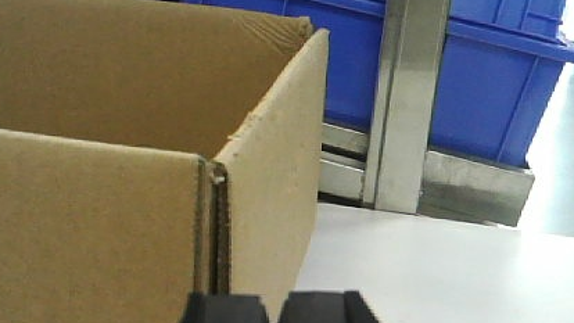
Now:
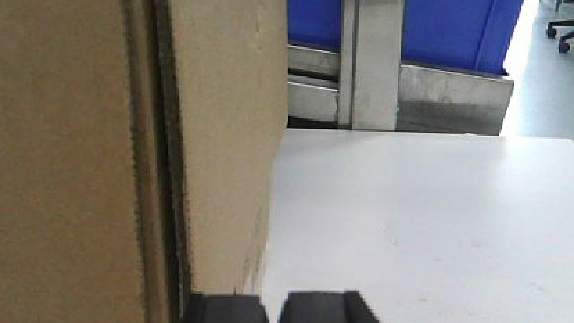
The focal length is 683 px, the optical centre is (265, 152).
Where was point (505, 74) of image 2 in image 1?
[527, 167]
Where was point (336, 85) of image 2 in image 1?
[363, 165]
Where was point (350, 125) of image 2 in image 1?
[373, 205]
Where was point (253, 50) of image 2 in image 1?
[290, 190]
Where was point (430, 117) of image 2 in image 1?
[452, 200]
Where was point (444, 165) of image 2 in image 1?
[459, 258]
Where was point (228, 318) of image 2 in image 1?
on the gripper
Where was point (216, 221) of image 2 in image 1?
out of view
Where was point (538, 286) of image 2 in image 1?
out of view
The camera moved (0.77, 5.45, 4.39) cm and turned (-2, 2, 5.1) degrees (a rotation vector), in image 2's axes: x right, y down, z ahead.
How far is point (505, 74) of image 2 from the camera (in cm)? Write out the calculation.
In image 1: (527, 167)
Lens distortion: small
Without the rotation = (527, 167) rotated by (2, -2, -5.1) degrees = (499, 121)
Shift in y = 121 − 74 = 47 px
Pixels from centre = 121 − 152 = -31 px
Depth = (focal length × move down − pixels from centre × move ahead) ÷ shift = (683 × 5.45 − (-31) × 4.39) ÷ 47 = (3722.35 − (-136.09)) ÷ 47 = 3858.44 ÷ 47 = 82.1 cm
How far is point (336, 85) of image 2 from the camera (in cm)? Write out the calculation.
In image 1: (363, 165)
Lens distortion: small
Without the rotation = (363, 165) rotated by (2, -2, -5.1) degrees = (339, 134)
Shift in y = 134 − 85 = 49 px
Pixels from centre = 134 − 152 = -18 px
Depth = (focal length × move down − pixels from centre × move ahead) ÷ shift = (683 × 5.45 − (-18) × 4.39) ÷ 49 = (3722.35 − (-79.02)) ÷ 49 = 3801.37 ÷ 49 = 77.6 cm
